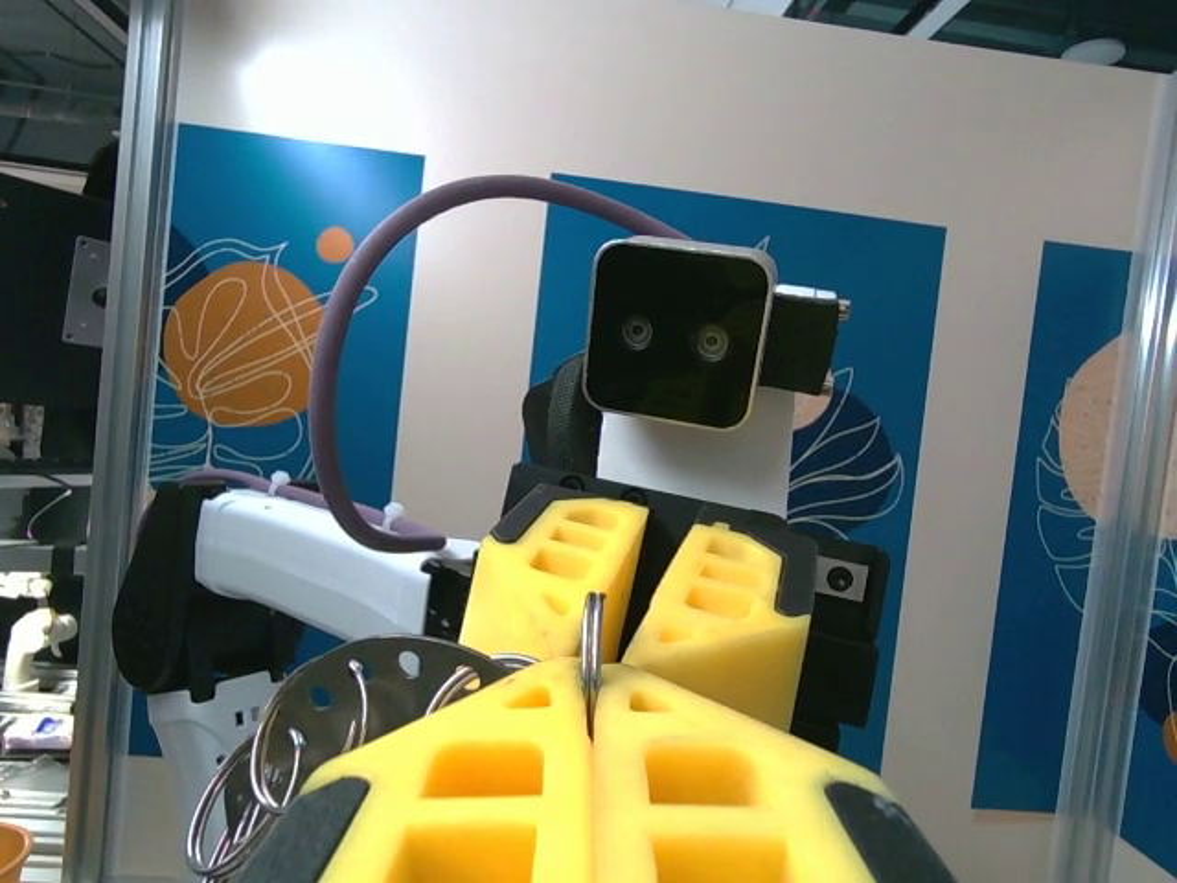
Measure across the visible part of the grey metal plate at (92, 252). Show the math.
Actual size ≈ 11.5 cm
Opposite edges: (81, 345), (94, 239)
Size in pixels = √((94 − 81)² + (345 − 239)²) = 107 px
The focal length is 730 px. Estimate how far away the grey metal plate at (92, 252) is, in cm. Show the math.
Depth = focal length × actual size / size in pixels = 730 × 11.5 / 107 = 78.5 cm
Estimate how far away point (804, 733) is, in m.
0.165
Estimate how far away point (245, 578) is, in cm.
37.3
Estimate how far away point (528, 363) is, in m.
0.719
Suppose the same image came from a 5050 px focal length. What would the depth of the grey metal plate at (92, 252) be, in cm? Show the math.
Depth = focal length × actual size / size in pixels = 5050 × 11.5 / 107 = 542.8 cm
